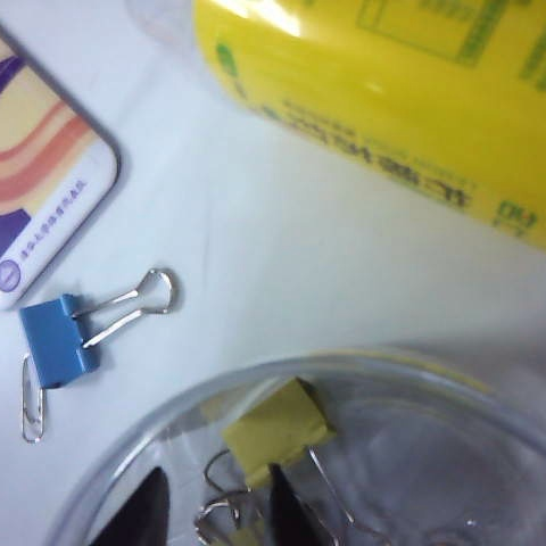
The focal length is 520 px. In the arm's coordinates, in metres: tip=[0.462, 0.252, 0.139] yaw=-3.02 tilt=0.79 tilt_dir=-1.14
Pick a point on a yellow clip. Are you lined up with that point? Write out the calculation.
Yellow clip: pixel (275, 430)
Where the gripper would land if it went straight down: (276, 448)
Offset right in the image: about -0.001 m
Offset up in the image: about 0.004 m
Image right, in the arm's axes = (cos(yaw), sin(yaw)) = (cos(-3.02), sin(-3.02)) = (-0.993, -0.121)
Image up, in the arm's axes = (-sin(yaw), cos(yaw)) = (0.121, -0.993)
Move = offset right * image right + offset up * image up = -0.001 * (-0.993, -0.121) + 0.004 * (0.121, -0.993) = (0.001, -0.004) m
New position = tip + move = (0.462, 0.252) + (0.001, -0.004) = (0.463, 0.248) m
Length of the move = sqrt(0.001^2 + (-0.004)^2) = 0.004 m
Lined up (within 0.02 m)? 0.004 < 0.02, so yes
